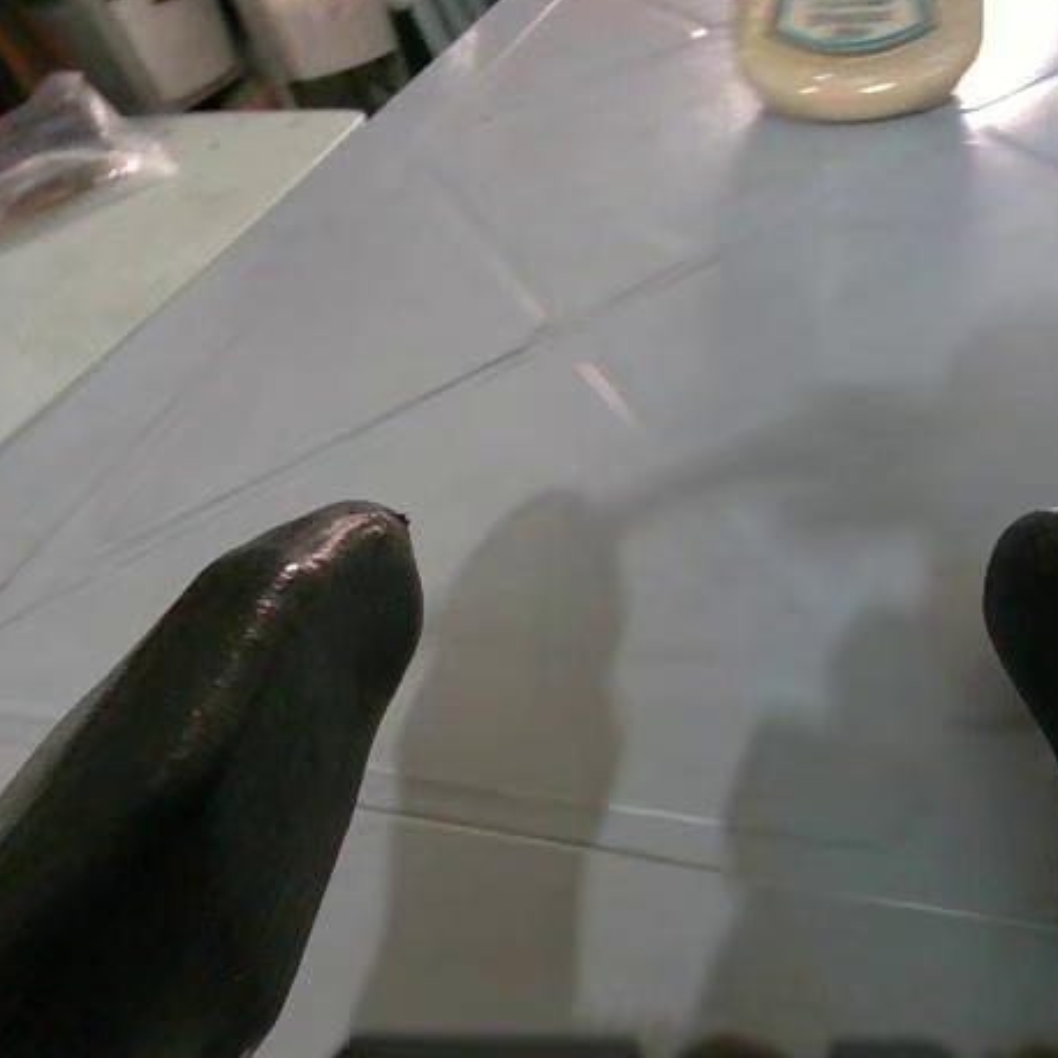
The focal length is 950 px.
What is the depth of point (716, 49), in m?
0.285
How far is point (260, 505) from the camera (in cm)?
15.5
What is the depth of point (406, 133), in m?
0.273
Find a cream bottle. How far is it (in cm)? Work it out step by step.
Position in the image: (860, 38)
Edge pixels: (735, 34), (980, 34)
Size in the image = 980 - 735 = 245 px
Real size ~ 5.6 cm
Distance from the camera = focal length * real size / size in the image = 950 * 5.6 / 245 = 21.7 cm
